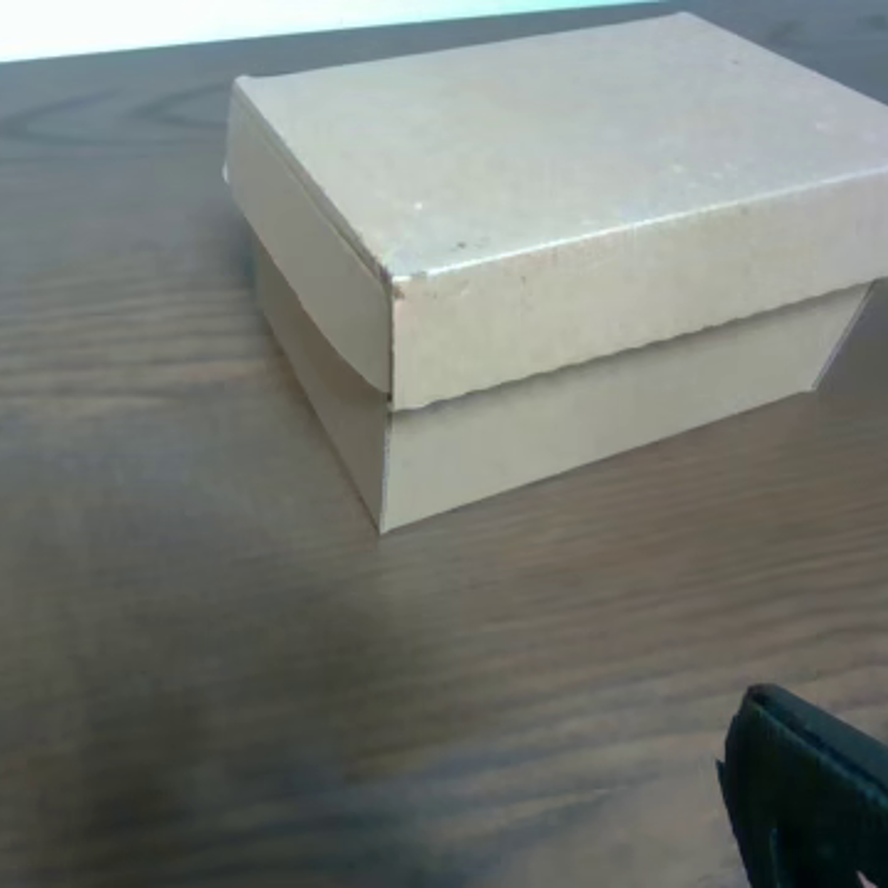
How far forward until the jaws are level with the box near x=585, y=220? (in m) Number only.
0.144
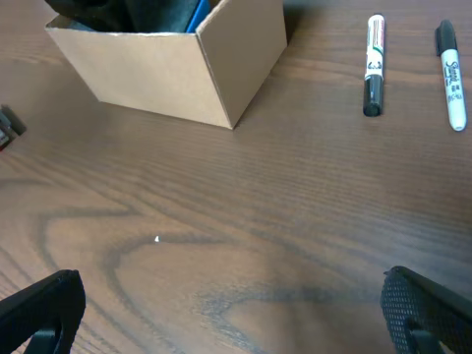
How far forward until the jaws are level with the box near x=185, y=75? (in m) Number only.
0.197
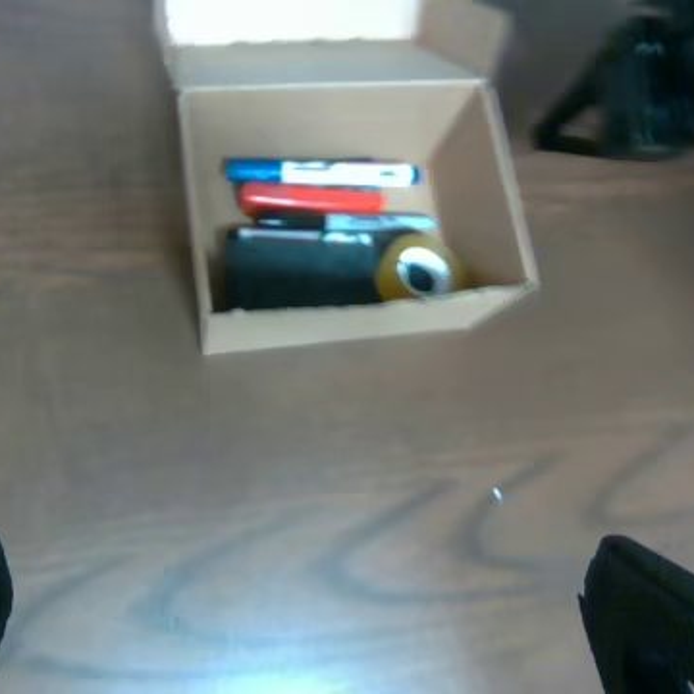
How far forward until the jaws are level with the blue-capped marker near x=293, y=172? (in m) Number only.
0.367
